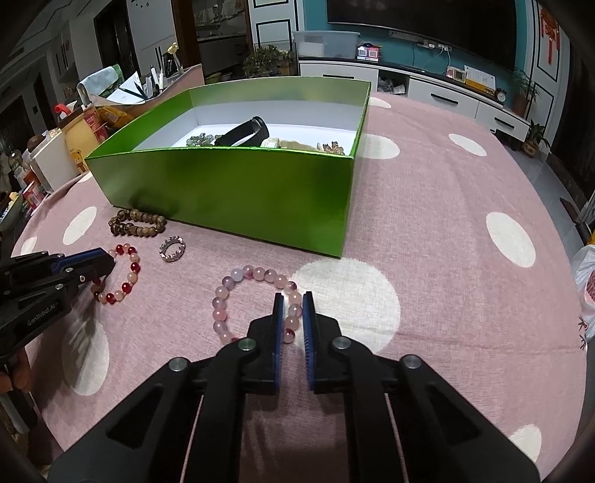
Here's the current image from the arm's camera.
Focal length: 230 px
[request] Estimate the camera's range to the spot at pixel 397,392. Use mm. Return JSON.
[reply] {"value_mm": 60}
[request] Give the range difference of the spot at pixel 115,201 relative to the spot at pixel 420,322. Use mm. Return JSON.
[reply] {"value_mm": 87}
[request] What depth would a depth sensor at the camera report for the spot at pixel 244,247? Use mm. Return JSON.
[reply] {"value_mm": 162}
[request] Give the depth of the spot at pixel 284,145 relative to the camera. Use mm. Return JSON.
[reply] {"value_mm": 198}
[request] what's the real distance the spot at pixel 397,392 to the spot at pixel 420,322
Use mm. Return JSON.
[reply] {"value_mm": 68}
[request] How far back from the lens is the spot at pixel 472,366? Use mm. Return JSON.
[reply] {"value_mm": 91}
